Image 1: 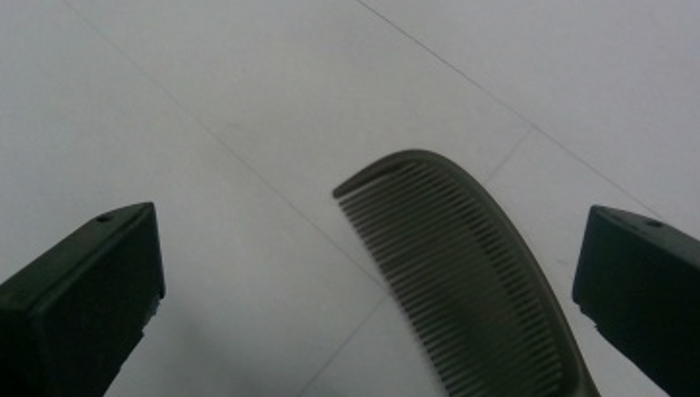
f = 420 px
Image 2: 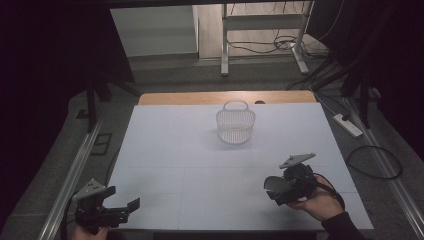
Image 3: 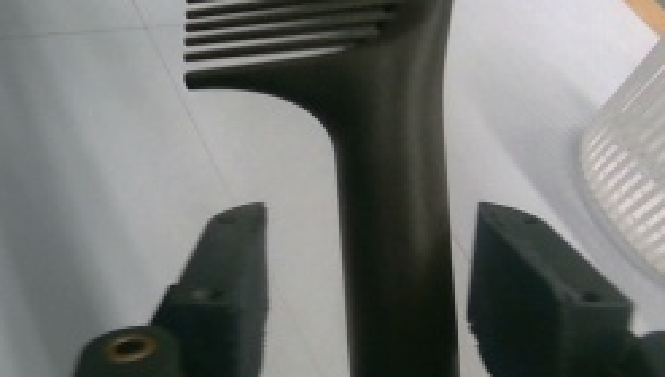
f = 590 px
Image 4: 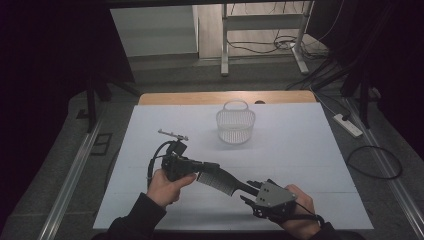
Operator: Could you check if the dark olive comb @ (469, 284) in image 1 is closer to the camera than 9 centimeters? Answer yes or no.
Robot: no
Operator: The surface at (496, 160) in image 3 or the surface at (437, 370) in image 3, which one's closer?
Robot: The closer one is the surface at (437, 370) in image 3.
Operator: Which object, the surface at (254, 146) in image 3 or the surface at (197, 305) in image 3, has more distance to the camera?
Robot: The surface at (254, 146) in image 3 is farther.
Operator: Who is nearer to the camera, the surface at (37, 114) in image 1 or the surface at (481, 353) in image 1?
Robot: I'd say the surface at (481, 353) in image 1.
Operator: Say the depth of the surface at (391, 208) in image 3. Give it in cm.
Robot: Estimated at 8.4 centimeters.
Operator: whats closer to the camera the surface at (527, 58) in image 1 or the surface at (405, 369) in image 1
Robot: That would be the surface at (405, 369) in image 1.
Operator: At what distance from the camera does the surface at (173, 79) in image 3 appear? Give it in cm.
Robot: I'd estimate 27.3 centimeters.
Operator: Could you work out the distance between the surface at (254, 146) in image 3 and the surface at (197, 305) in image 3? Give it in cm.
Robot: Estimated: 19.6 centimeters.
